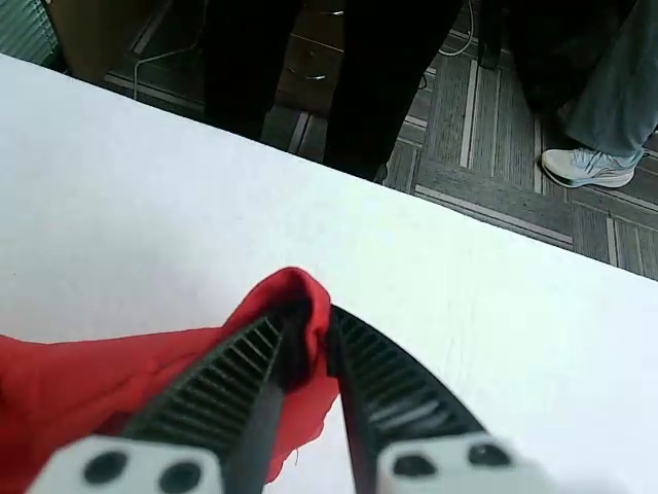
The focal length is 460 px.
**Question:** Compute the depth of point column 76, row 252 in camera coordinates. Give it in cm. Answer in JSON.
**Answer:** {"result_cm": 26}

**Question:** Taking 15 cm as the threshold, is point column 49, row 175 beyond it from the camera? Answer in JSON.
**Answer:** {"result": true}

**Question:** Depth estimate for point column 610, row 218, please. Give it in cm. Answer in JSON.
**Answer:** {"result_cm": 130}

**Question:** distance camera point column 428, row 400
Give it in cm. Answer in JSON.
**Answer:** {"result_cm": 9}

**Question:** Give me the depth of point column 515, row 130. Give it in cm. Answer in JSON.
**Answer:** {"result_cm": 137}

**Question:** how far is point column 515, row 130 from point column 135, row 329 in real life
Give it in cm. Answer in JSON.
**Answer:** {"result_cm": 135}

